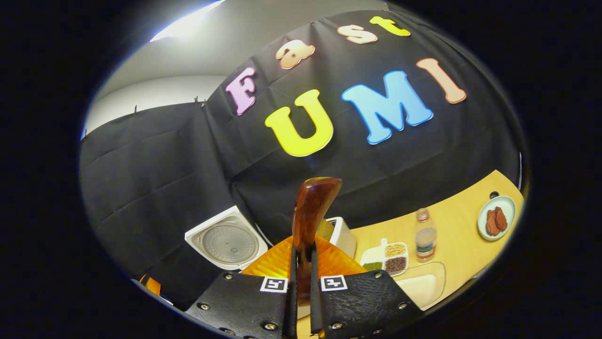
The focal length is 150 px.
Camera distance of the spot at <342, 235>? (in metres) 0.459
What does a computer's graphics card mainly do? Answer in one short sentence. It produces the images shown on the screen.
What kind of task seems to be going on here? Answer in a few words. Preparing or serving food
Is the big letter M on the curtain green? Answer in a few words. No, the M is blue.
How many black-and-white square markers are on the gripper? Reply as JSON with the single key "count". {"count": 2}
